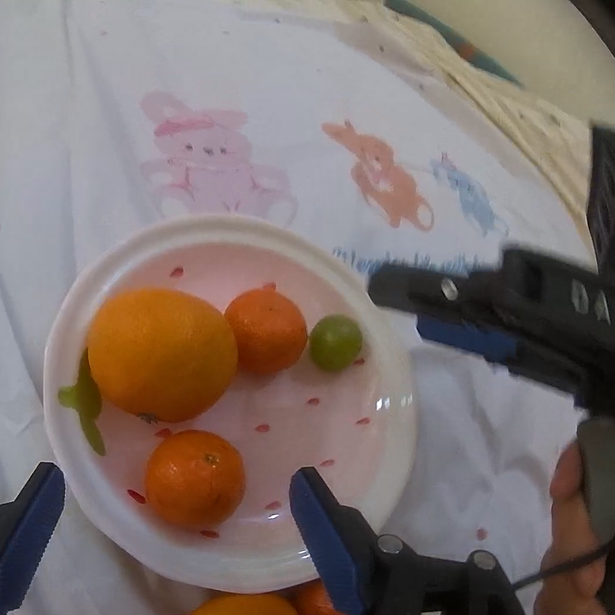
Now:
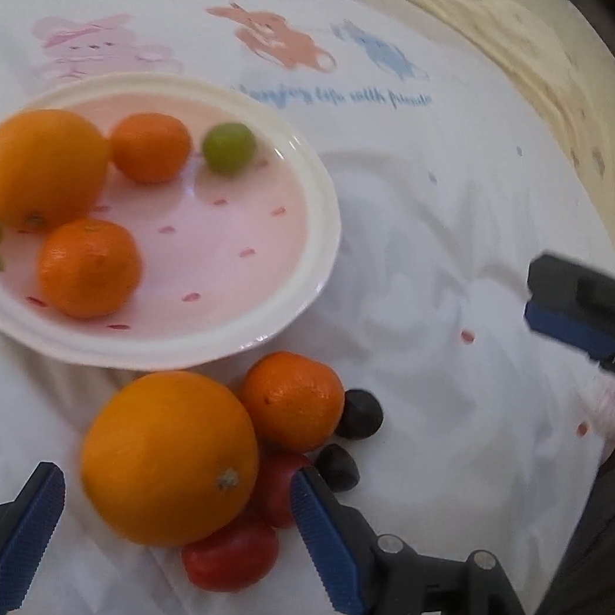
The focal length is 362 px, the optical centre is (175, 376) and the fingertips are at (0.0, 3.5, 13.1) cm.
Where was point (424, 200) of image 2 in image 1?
[482, 401]
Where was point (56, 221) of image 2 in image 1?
[167, 420]
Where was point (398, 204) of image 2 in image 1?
[460, 407]
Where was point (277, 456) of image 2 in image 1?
out of view
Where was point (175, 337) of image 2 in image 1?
[256, 553]
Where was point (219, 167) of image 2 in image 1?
[321, 363]
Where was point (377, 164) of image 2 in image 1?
[452, 359]
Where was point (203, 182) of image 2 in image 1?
[303, 376]
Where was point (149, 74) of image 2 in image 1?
[269, 225]
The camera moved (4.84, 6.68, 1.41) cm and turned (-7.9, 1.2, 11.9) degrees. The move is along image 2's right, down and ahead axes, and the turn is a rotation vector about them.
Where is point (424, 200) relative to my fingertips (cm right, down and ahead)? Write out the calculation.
Same point in image 1: (482, 401)
Lens distortion: too large to triangulate
Estimated depth ≈ 19.2 cm
Right of the camera ≈ 17.9 cm
Down from the camera ≈ -12.6 cm
From the fingertips = (right, down, depth) − fingertips = (17.9, -12.6, 19.2) − (0.0, 3.5, 13.1) = (17.9, -16.1, 6.1) cm
Between the fingers? no
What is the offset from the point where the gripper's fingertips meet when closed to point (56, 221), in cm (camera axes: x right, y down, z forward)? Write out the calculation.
Same point in image 1: (167, 420)
Lens distortion: too large to triangulate
Estimated depth ≈ 14.0 cm
Right of the camera ≈ -5.2 cm
Down from the camera ≈ -6.7 cm
From the fingertips = (right, down, depth) − fingertips = (-5.2, -6.7, 14.0) − (0.0, 3.5, 13.1) = (-5.2, -10.2, 0.9) cm
Between the fingers? no
